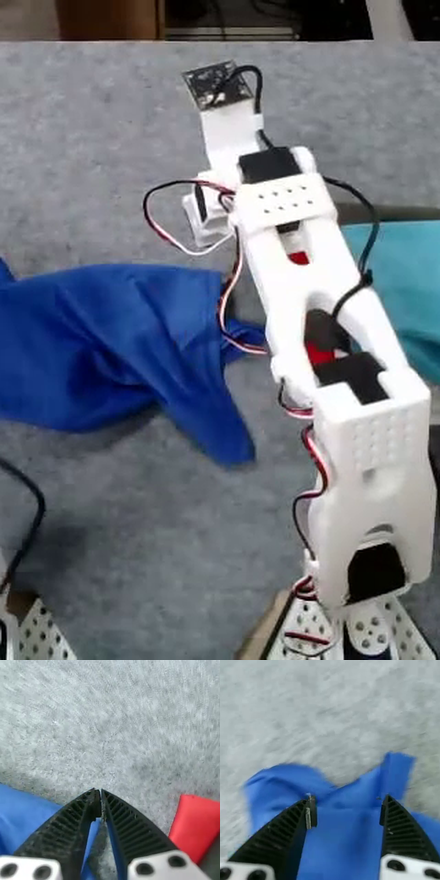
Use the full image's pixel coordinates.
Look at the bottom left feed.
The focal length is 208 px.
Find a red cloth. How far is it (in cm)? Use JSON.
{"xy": [201, 818], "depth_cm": 14.9}
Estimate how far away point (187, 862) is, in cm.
7.7
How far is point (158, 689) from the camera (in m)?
0.153
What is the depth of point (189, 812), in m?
0.150
